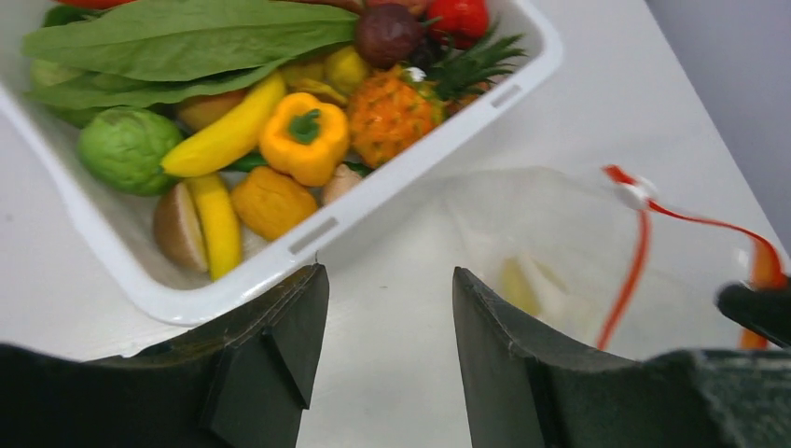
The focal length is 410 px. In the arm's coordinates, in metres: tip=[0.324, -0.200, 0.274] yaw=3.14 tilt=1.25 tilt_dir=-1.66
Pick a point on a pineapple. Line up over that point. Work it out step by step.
Pineapple: at (396, 109)
Going straight down, the gripper lands at: (330, 337)
Gap right in the picture ≈ 0.038 m
Gap up in the picture ≈ 0.193 m
Picture right, in the arm's axes = (cos(yaw), sin(yaw)) = (cos(3.14), sin(3.14)) = (-1.000, 0.002)
Picture up, in the arm's axes = (-sin(yaw), cos(yaw)) = (-0.002, -1.000)
Move = gap right × picture right + gap up × picture up = 0.038 × (-1.000, 0.002) + 0.193 × (-0.002, -1.000) = (-0.038, -0.193) m
Target = tip + move = (0.324, -0.200) + (-0.038, -0.193) = (0.286, -0.393) m
Length of the move = √((-0.038)² + (-0.193)²) = 0.197 m
Lined up to begin with (within 0.02 m)? 0.197 ≥ 0.02, so no
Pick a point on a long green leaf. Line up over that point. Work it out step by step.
Long green leaf: at (169, 41)
Going straight down, the gripper lands at: (330, 337)
Gap right in the picture ≈ -0.151 m
Gap up in the picture ≈ 0.209 m
Picture right, in the arm's axes = (cos(yaw), sin(yaw)) = (cos(3.14), sin(3.14)) = (-1.000, 0.002)
Picture up, in the arm's axes = (-sin(yaw), cos(yaw)) = (-0.002, -1.000)
Move = gap right × picture right + gap up × picture up = -0.151 × (-1.000, 0.002) + 0.209 × (-0.002, -1.000) = (0.151, -0.209) m
Target = tip + move = (0.324, -0.200) + (0.151, -0.209) = (0.475, -0.409) m
Length of the move = √(0.151² + (-0.209)²) = 0.258 m
Lined up to begin with (within 0.02 m)? 0.258 ≥ 0.02, so no
